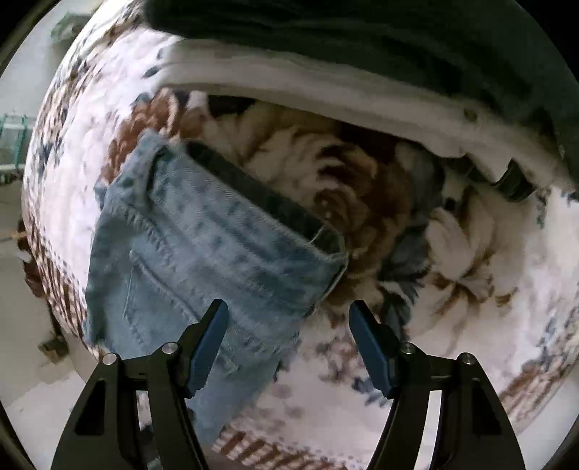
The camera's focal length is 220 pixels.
> In three-dimensional space, how far apart are the floral tablecloth seen at 470,271 and point 261,90, in centimetres?
Roughly 20.4cm.
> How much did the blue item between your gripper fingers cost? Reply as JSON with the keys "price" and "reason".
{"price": null, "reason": "A photo can't show what the item cost."}
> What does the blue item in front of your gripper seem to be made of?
It seems to be made of denim or a similar woven fabric.
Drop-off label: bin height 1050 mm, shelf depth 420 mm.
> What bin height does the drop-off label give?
1050 mm
> Where along the depth axis is the floral tablecloth seen at 470,271, counting from the camera, in centimetres?
Roughly 14.0cm.
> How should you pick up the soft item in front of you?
Pinch a raised fold gently between both fingers and lift slowly, taking care not to grab the patterned cloth underneath.
